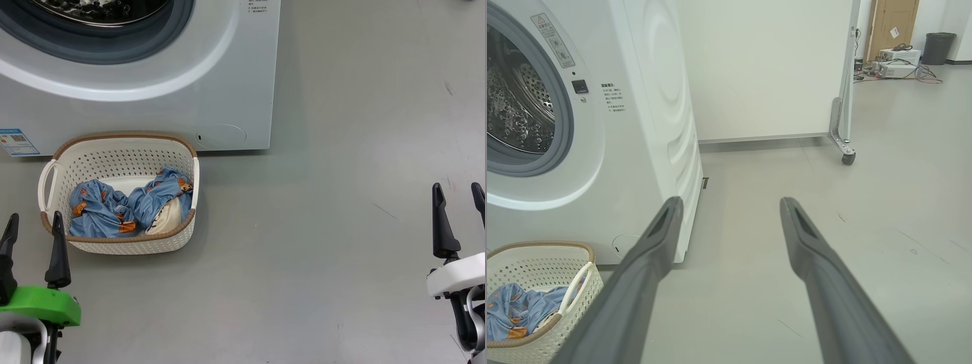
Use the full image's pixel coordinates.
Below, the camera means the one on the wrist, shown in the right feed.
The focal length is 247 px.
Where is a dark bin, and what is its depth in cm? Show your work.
Location: (938, 48)
Opposite edges: (924, 45), (949, 51)
Size in pixels = sqrt((949 - 924)**2 + (51 - 45)**2) = 26 px
Real size ~ 22.8 cm
Distance from the camera = focal length * real size / size in pixels = 247 * 22.8 / 26 = 216.6 cm
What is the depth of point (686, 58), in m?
0.947
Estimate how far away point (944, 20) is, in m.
2.293
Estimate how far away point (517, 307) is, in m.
0.539
